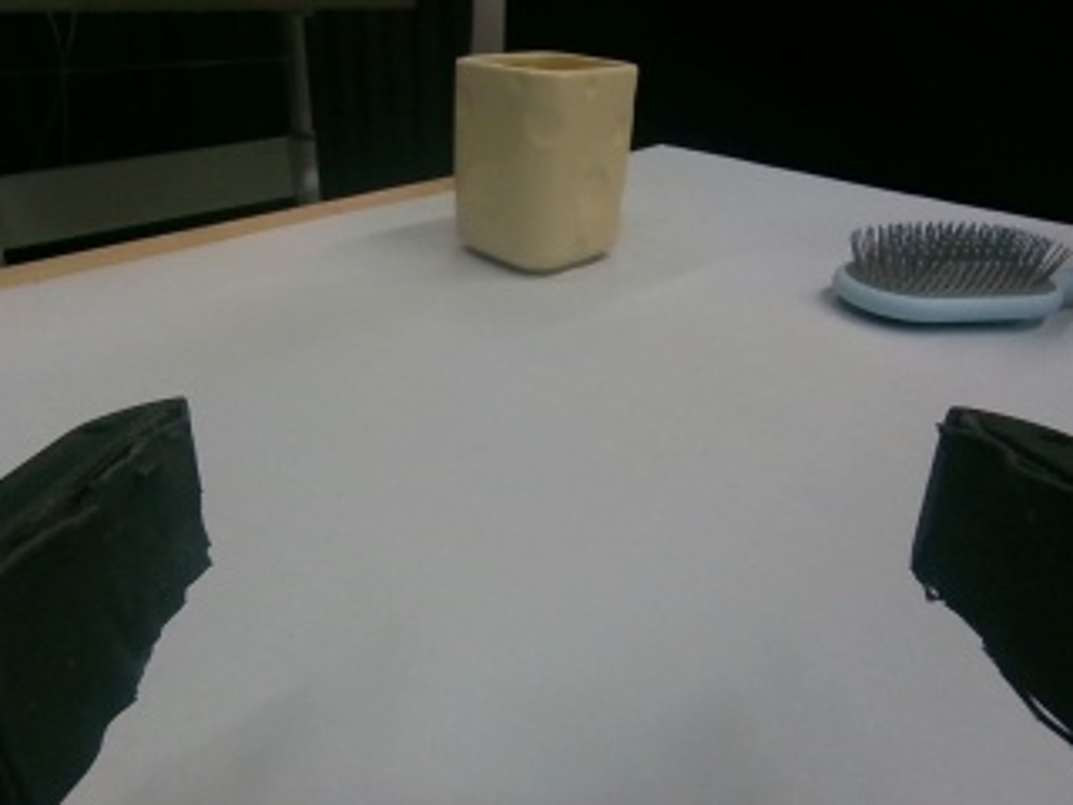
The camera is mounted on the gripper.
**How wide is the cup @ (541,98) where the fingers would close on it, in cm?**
9.7 cm.

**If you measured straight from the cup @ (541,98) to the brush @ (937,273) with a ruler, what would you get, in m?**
0.232 m.

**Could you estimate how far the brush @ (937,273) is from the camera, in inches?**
15.3 in.

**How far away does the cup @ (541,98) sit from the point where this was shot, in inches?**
14.8 in.

